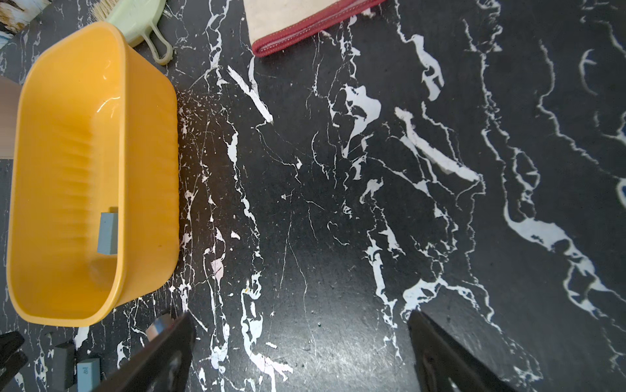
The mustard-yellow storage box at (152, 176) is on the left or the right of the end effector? Left
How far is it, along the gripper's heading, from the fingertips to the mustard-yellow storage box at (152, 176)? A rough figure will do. About 5 in
